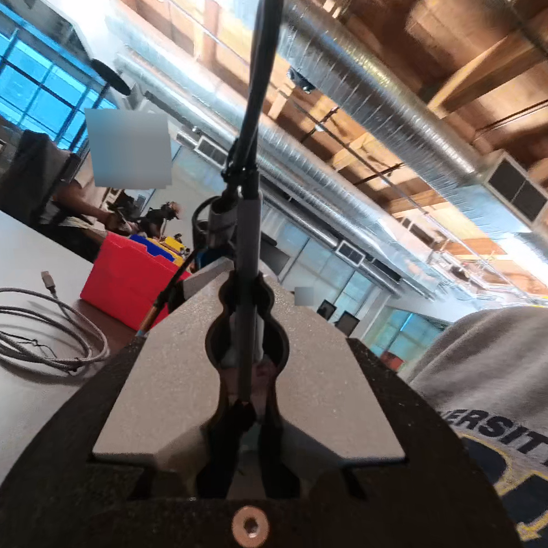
The range from the camera to point [490, 139] is 3.59 m.
The distance between the camera and point [418, 17] comes out to 2.95 m.
Between point [369, 394] and point [434, 215], the one that lies farther from the camera is point [434, 215].
